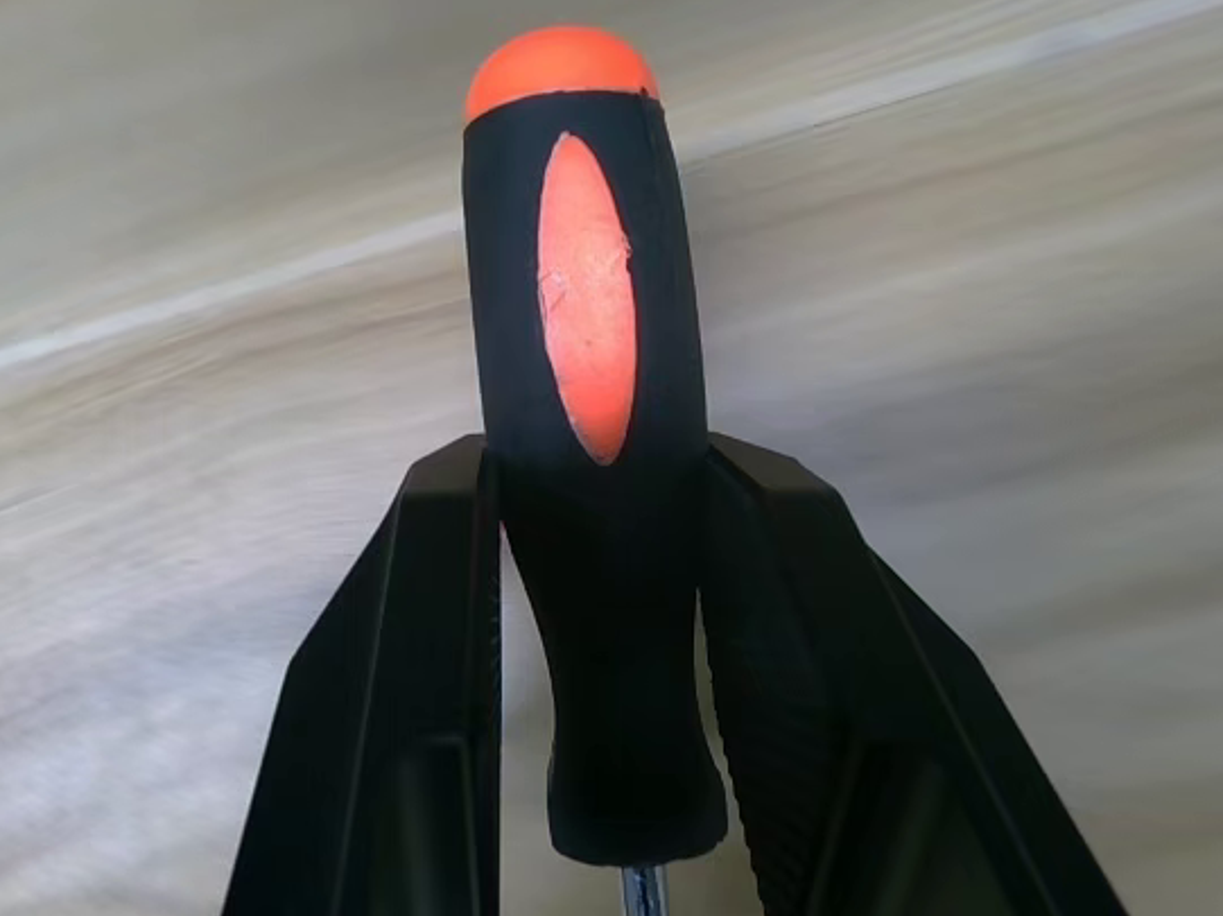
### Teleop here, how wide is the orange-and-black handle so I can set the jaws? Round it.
2 centimetres

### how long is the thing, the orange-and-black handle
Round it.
9 centimetres

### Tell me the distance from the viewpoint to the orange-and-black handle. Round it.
9 centimetres

